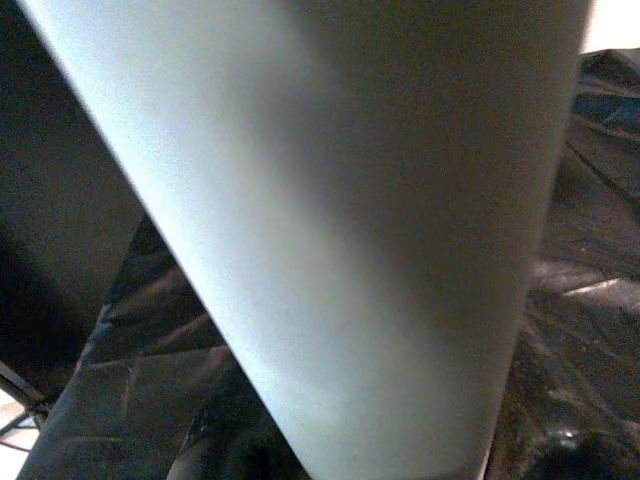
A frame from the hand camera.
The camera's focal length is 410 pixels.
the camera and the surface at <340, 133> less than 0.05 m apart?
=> yes
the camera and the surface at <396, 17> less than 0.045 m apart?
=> yes
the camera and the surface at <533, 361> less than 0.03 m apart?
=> no
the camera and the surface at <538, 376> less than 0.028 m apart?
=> no
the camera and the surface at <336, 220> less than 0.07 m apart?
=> yes
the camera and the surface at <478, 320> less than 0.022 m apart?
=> no
